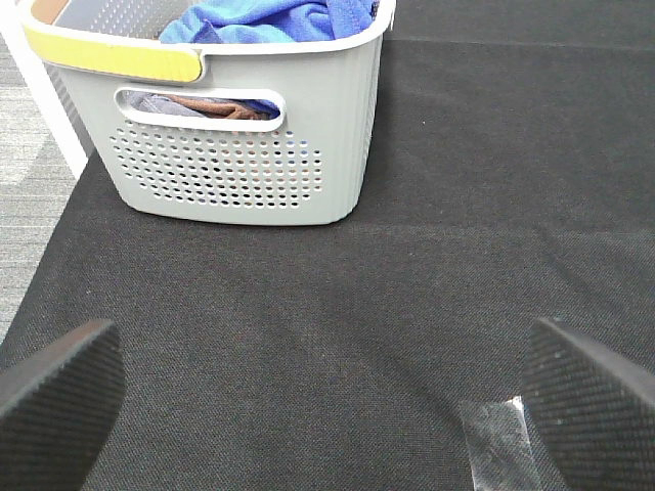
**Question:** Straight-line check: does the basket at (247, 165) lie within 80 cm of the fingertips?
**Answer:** yes

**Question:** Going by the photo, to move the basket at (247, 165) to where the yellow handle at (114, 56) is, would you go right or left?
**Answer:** left

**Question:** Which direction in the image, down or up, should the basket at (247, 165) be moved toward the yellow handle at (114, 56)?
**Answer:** up

